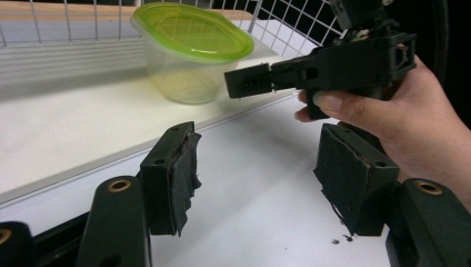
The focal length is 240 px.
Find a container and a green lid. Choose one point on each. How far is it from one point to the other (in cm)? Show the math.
Container: at (197, 45), depth: about 20.8 cm
Green lid: at (190, 30), depth: about 22.8 cm
Difference in the image plane: about 2.3 cm
Depth difference = 22.8 - 20.8 = 2.0 cm
Straight-line distance = sqrt(difference in the image plane^2 + depth difference^2) = sqrt(2.3^2 + 2.0^2) = 3.0 cm
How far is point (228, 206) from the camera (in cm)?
19.0
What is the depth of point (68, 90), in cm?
20.2
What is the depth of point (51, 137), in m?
0.167
